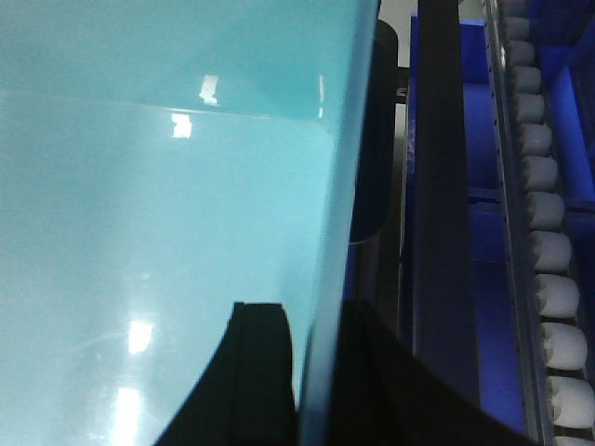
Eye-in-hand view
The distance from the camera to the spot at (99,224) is 207 mm.
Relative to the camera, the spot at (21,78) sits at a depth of 235 mm.
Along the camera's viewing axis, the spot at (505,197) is 404 mm out.
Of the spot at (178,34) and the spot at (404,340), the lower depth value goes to the spot at (178,34).
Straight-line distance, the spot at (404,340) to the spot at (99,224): 197 mm.
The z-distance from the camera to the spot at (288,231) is 225 mm.
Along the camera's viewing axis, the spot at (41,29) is 222 mm out.
